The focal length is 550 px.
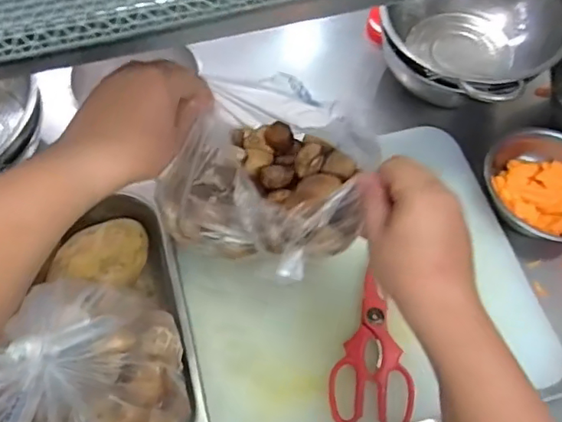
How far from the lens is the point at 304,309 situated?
65.6 centimetres

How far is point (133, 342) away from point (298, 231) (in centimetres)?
18.5

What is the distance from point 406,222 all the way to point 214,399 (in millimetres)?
320

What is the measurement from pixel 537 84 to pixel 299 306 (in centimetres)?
53.7

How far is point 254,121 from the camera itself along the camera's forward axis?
61.5 centimetres

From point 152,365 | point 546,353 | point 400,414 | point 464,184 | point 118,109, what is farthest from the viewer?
point 464,184

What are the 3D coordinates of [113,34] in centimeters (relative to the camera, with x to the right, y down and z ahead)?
(-8.6, -8.9, 27.5)

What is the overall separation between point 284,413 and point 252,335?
0.317ft

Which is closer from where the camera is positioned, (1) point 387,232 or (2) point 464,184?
(1) point 387,232

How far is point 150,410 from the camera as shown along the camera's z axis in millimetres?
500

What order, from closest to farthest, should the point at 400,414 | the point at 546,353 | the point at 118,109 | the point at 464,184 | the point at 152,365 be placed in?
the point at 118,109 < the point at 152,365 < the point at 400,414 < the point at 546,353 < the point at 464,184

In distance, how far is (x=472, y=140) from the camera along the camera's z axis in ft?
2.78

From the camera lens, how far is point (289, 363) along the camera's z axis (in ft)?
2.10

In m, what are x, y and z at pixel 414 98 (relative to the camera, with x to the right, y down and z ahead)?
(0.197, -0.167, 0.855)

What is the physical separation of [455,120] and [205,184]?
477 millimetres

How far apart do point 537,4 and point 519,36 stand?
4.4cm

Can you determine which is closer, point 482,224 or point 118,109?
point 118,109

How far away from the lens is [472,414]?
37.2cm

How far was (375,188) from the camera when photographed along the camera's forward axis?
1.509 feet

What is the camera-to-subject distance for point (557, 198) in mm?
758

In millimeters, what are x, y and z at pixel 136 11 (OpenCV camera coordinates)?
(-74, -101, 277)

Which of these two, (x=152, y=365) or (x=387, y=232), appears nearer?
(x=387, y=232)

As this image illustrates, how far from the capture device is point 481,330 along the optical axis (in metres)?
0.39
